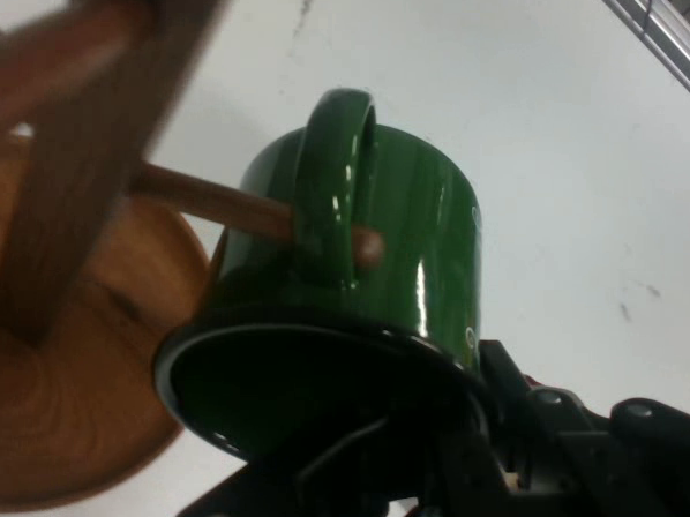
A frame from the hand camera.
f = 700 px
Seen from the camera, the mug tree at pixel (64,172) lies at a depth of 0.163m.
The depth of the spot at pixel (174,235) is 0.316m.
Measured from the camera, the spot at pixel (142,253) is 0.306m away.
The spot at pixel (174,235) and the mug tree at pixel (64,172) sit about 0.154m from each other.
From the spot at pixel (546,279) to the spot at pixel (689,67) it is 0.351m.
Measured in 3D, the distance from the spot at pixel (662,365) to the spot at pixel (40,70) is 0.476m.
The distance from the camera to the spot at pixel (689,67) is 0.662m.
